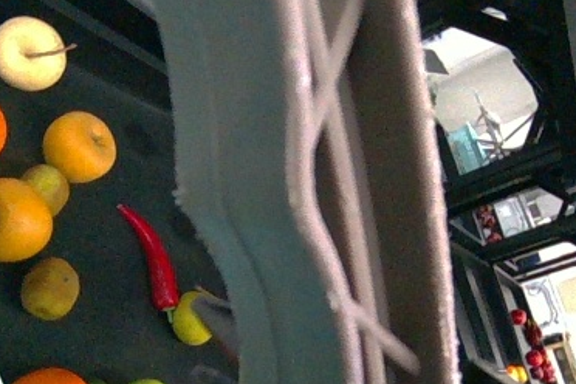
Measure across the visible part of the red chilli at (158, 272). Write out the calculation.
True size ≈ 13.8 cm
Edges: (136, 213), (172, 310)
Size in the image = √((172 - 136)² + (310 - 213)²) = 103 px
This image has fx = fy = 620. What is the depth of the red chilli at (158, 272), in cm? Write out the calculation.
Depth = focal length × true size / size in the image = 620 × 13.8 / 103 = 83.1 cm
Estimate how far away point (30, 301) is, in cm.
60.7
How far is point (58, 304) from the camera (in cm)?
61.6
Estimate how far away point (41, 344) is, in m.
0.62
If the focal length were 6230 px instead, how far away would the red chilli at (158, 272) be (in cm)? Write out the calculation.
Depth = focal length × true size / size in the image = 6230 × 13.8 / 103 = 834.7 cm
